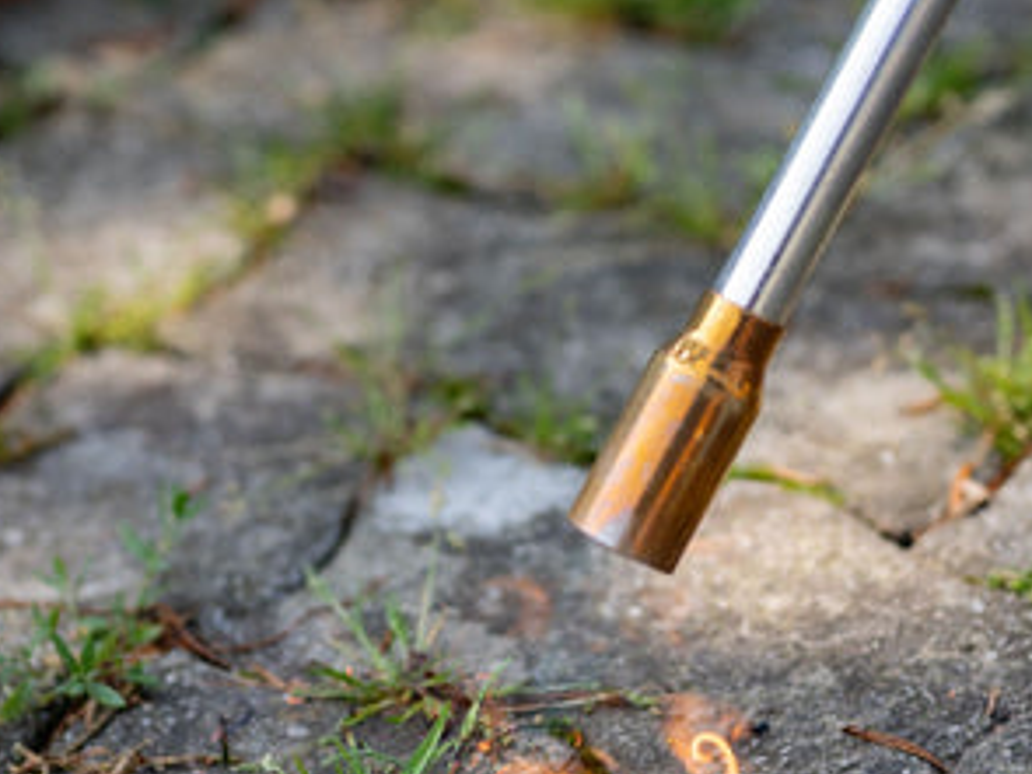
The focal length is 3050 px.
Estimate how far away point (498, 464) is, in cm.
85.3
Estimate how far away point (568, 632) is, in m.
0.778
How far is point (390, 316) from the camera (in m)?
0.932
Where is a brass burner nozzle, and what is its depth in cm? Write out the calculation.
Position in the image: (680, 436)
Edge pixels: (617, 548), (746, 313)
Size in the image = √((746 − 617)² + (548 − 313)²) = 268 px
True size ≈ 6.1 cm
Depth = focal length × true size ÷ size in the image = 3050 × 6.1 ÷ 268 = 69.4 cm
